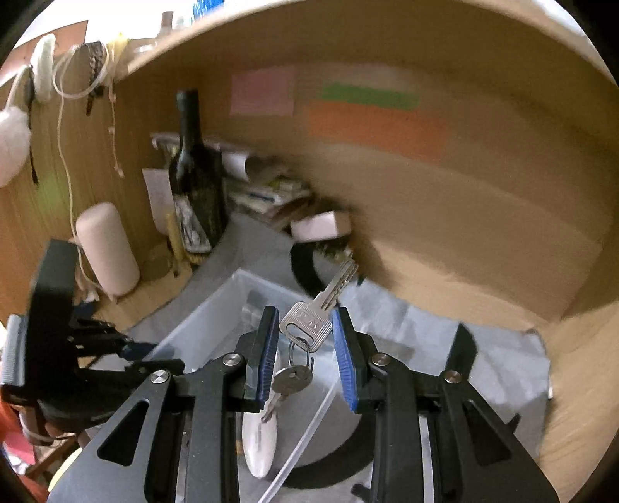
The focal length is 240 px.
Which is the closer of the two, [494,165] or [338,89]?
[494,165]

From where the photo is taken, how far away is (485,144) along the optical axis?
21.6cm

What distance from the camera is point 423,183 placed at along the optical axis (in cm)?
29.6

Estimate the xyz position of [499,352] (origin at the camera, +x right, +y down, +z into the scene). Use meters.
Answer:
(0.291, 0.144, 0.245)

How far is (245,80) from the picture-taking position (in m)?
0.349

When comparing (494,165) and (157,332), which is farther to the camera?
(157,332)

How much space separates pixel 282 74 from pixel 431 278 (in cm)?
42.2

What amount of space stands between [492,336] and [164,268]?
0.584 meters

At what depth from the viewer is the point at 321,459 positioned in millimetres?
169

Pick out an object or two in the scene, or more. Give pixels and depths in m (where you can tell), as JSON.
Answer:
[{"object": "bin", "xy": [217, 309], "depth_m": 0.258}, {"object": "keys", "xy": [307, 323]}]

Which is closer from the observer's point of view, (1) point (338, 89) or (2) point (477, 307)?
(1) point (338, 89)

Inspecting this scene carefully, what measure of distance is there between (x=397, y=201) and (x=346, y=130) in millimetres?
130

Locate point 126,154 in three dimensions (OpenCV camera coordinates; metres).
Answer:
(-0.319, -0.182, 0.310)

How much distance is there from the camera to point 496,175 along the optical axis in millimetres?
226

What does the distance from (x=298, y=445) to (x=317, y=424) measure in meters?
0.032

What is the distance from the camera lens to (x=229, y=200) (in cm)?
33.0

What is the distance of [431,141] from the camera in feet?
0.852

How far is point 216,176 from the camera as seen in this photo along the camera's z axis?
288mm
